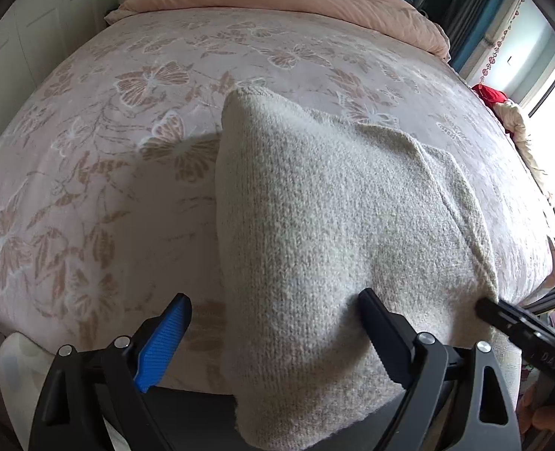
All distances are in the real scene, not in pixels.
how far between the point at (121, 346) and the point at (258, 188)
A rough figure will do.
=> Roughly 11 cm.
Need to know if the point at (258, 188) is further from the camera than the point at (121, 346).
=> Yes.
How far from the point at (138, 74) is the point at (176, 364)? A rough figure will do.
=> Roughly 40 cm.
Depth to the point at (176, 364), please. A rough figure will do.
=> Roughly 13 cm.
